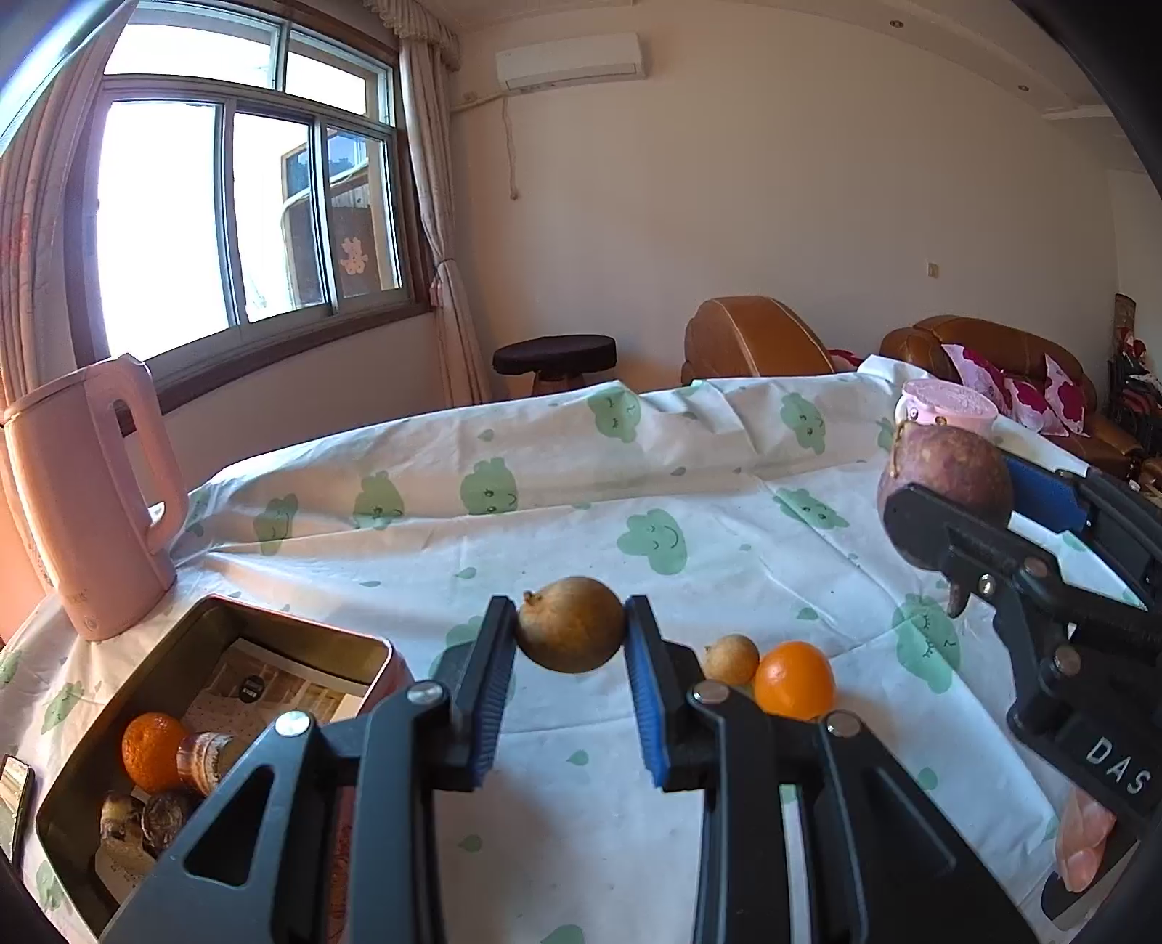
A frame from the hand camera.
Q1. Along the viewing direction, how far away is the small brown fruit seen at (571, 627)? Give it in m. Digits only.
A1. 0.102

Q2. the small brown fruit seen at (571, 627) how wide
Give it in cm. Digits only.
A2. 2.6

